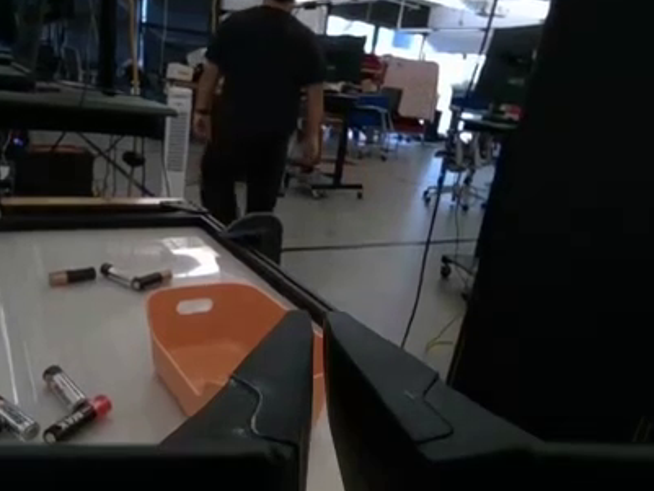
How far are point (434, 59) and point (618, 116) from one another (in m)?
4.28

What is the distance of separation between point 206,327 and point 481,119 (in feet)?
9.80

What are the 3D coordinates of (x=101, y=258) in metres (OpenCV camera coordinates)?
(-0.272, 0.016, 0.612)

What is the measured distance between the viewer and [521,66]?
2883mm

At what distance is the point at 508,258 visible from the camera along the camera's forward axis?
1.57 m

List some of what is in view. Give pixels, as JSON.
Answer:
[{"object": "person", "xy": [261, 79]}]

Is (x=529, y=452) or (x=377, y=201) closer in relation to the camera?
(x=529, y=452)

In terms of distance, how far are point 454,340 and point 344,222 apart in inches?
76.39

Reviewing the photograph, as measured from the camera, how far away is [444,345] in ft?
8.37

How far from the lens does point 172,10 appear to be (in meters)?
4.61

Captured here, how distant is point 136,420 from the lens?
0.35 metres

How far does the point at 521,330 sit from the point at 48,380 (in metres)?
1.45

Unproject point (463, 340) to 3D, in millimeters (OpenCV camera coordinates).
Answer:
(425, 299, 1737)

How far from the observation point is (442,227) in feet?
14.99

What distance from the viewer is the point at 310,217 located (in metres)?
4.40

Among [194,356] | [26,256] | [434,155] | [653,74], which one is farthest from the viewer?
[434,155]

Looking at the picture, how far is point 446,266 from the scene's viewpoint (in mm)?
3541

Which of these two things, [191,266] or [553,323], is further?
[553,323]
